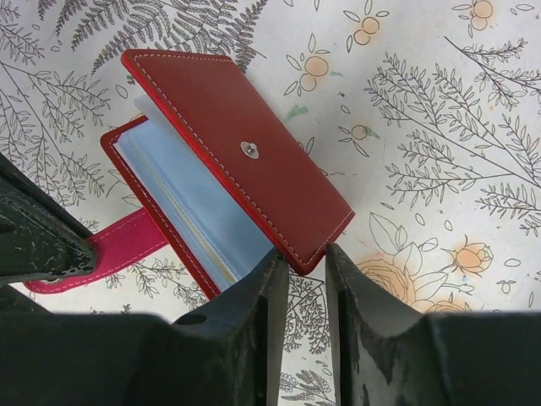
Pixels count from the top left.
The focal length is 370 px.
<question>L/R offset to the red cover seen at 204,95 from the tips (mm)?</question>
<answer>42 millimetres left</answer>
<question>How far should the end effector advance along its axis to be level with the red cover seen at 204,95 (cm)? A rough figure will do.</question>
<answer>About 5 centimetres</answer>
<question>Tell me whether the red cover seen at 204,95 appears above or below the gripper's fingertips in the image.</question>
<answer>Above</answer>
